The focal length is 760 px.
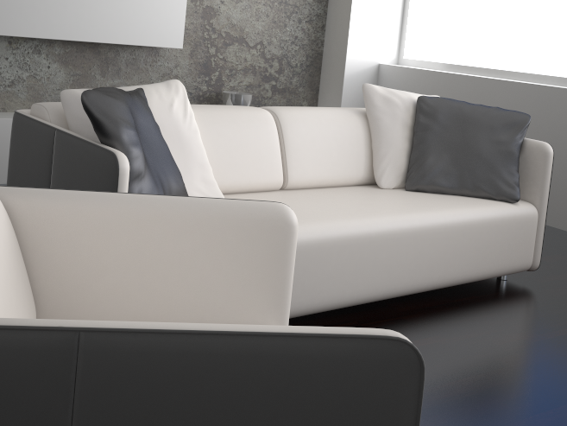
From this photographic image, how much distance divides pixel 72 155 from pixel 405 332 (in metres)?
1.38

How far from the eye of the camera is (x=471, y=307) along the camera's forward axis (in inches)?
129

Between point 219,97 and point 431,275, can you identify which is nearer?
point 431,275

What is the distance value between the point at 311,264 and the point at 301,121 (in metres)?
0.90

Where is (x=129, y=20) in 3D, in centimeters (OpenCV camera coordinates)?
(-97, -120, 464)

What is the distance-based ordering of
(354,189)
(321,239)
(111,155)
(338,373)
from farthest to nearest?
(354,189) > (321,239) > (111,155) > (338,373)

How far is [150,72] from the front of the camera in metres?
5.13

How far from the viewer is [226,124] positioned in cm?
313

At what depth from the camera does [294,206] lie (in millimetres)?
2992

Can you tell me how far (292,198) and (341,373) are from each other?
2.13 meters

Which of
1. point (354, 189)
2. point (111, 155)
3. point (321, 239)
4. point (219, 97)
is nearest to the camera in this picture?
point (111, 155)

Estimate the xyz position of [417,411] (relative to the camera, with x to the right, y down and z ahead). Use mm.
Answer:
(180, 264, 1102)

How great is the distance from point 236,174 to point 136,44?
196 cm

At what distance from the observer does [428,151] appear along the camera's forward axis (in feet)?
11.8

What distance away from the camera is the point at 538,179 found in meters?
3.58

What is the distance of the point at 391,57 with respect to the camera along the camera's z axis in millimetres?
6066

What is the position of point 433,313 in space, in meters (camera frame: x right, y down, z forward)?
(0.59, 0.39, 3.15)

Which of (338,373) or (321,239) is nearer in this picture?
(338,373)

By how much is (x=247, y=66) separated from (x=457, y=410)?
369 centimetres

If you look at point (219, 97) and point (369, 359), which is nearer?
point (369, 359)

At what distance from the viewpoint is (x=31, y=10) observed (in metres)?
4.26

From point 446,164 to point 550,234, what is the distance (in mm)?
1450

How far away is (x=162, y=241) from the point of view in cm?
169
